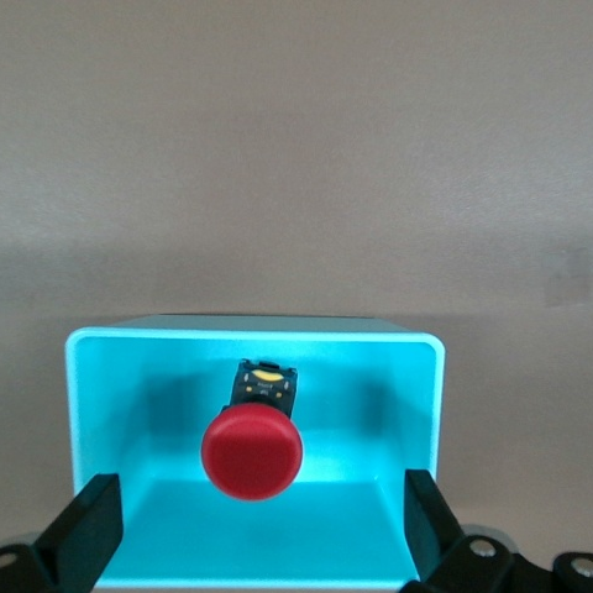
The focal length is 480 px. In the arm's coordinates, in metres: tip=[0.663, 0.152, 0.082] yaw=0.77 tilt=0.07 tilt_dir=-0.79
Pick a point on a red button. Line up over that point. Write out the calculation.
Red button: at (251, 450)
Going straight down, the gripper lands at: (267, 466)
Gap right in the picture ≈ -0.006 m
Gap up in the picture ≈ 0.006 m
Picture right, in the arm's axes = (cos(yaw), sin(yaw)) = (cos(0.77), sin(0.77)) = (0.718, 0.696)
Picture up, in the arm's axes = (-sin(yaw), cos(yaw)) = (-0.696, 0.718)
Move = gap right × picture right + gap up × picture up = -0.006 × (0.718, 0.696) + 0.006 × (-0.696, 0.718) = (-0.008, 0.000) m
New position = tip + move = (0.663, 0.152) + (-0.008, 0.000) = (0.655, 0.152) m
Distance to move = √((-0.008)² + 0.000²) = 0.008 m
Lined up before moving (within 0.02 m)? 0.008 < 0.02, so yes
